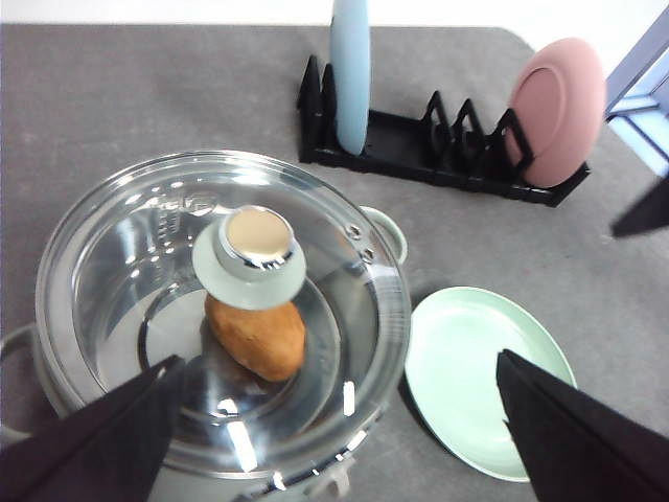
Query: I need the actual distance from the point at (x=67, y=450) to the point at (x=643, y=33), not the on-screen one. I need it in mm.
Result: 1738 mm.
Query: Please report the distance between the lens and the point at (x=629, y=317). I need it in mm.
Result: 653 mm.
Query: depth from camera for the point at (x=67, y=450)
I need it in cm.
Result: 8.0 cm.
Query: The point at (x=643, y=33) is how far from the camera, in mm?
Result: 1397 mm.
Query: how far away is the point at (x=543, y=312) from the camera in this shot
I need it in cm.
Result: 60.7 cm.
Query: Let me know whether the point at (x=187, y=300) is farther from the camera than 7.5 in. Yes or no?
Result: Yes.
